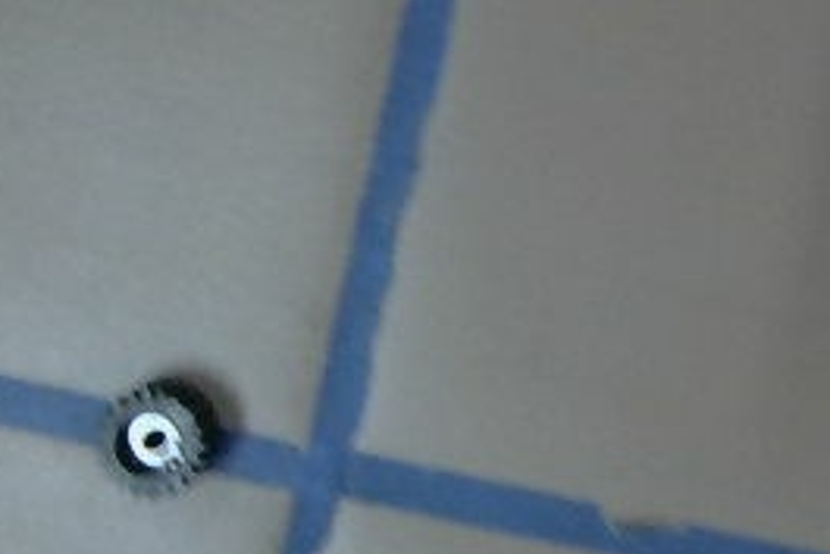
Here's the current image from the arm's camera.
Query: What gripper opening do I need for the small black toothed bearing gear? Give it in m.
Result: 0.023 metres
